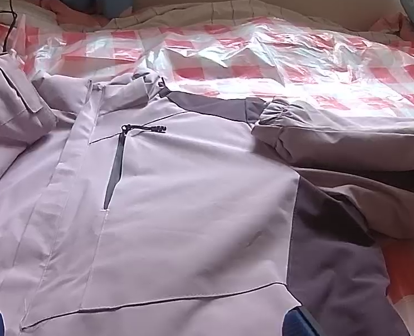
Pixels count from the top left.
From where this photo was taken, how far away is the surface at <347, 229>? Approx. 25.5 centimeters
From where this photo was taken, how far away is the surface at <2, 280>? Approx. 19.3 centimeters
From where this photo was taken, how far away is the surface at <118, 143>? Approx. 36.5 centimeters
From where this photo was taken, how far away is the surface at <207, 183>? Approx. 30.7 centimeters
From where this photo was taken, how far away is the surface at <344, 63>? Approx. 67.1 centimeters
